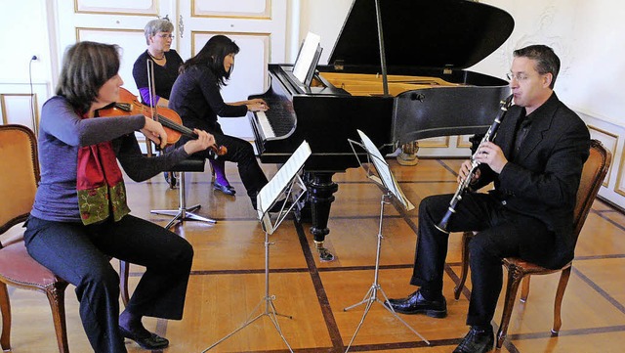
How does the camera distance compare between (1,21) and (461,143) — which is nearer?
(1,21)

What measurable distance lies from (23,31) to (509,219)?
451 centimetres

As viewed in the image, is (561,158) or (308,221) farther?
(308,221)

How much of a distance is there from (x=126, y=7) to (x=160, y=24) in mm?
1041

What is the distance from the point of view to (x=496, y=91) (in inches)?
156

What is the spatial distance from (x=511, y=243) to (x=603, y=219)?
2.35 meters

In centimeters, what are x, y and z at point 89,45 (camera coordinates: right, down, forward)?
(-87, -51, 221)

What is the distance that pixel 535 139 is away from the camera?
8.54ft

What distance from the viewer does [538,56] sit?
8.48 feet

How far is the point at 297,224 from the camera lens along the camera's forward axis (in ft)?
13.4

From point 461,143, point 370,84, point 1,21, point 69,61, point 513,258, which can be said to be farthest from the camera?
point 461,143

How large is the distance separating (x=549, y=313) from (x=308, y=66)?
2.02 m

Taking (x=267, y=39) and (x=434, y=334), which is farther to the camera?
(x=267, y=39)

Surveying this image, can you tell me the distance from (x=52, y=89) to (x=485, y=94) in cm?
389

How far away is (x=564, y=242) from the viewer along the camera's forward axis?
2.59 metres

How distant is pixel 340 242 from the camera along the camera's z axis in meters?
3.83

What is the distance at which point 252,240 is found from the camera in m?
3.79

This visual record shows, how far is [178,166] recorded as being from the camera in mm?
3537

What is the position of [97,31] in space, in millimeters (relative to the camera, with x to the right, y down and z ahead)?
(-1967, -1320, 5141)

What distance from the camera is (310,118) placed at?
10.3ft

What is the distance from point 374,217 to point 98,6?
313 centimetres

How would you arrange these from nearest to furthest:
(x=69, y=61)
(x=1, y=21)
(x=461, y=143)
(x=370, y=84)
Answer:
(x=69, y=61)
(x=370, y=84)
(x=1, y=21)
(x=461, y=143)

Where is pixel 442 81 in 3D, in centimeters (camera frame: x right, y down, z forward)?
(105, -76, 454)
